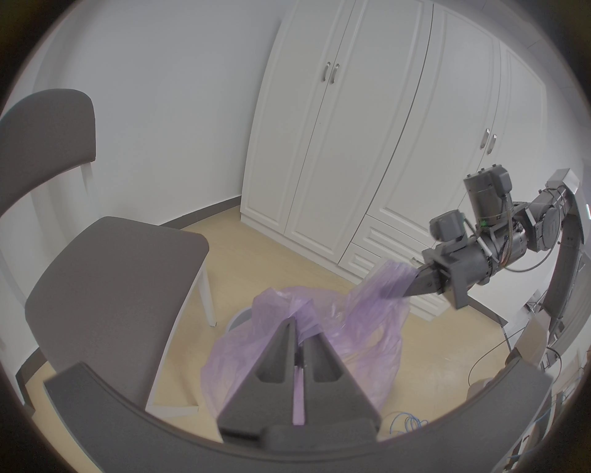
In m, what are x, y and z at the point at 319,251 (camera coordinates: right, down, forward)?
(0.158, 0.088, 0.990)

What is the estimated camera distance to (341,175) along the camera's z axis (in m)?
0.75

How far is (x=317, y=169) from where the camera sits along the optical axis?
2.591ft

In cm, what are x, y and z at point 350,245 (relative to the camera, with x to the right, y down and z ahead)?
(31.8, 4.5, 88.1)

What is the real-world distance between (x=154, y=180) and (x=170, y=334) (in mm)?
861

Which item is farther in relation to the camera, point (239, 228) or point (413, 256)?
point (239, 228)

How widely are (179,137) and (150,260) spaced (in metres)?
0.79

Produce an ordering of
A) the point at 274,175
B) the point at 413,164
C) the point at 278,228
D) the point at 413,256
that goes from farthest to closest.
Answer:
the point at 278,228
the point at 274,175
the point at 413,256
the point at 413,164

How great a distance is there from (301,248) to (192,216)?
0.81 m

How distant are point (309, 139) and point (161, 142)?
2.520 ft

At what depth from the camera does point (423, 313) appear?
80.2 cm

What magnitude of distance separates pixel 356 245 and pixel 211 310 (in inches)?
30.43

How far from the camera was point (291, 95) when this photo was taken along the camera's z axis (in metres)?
0.67

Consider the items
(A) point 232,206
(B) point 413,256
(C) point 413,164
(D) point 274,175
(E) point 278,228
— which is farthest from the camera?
(A) point 232,206

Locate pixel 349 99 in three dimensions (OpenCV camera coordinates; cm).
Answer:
(25.4, -63.9, 56.8)

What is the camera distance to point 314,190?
2.781 ft

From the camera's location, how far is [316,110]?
65.8 cm

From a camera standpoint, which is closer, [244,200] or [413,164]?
[413,164]

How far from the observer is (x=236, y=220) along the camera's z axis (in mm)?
1227

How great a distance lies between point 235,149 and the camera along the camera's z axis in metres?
1.05

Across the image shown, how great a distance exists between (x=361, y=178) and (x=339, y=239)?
0.36 meters

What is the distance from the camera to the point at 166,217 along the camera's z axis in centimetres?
82.1

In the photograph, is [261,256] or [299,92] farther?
[261,256]
